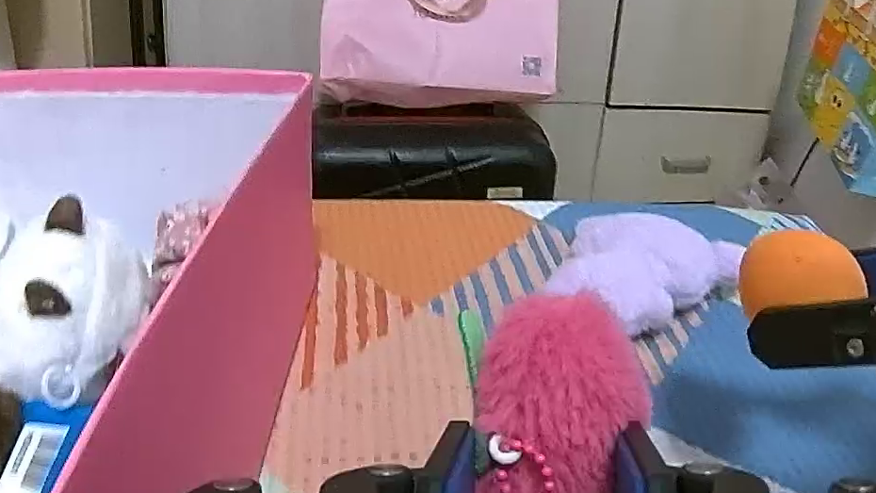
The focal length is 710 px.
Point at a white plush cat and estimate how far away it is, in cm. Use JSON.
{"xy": [67, 302], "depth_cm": 21.0}
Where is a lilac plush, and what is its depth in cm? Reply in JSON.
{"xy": [648, 268], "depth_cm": 33.5}
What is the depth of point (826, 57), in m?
0.94
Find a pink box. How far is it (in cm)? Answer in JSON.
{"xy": [213, 383], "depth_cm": 17.8}
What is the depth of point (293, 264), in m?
0.28
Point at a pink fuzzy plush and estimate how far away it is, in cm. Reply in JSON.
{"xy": [564, 383], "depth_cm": 14.5}
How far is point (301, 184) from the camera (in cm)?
28.9
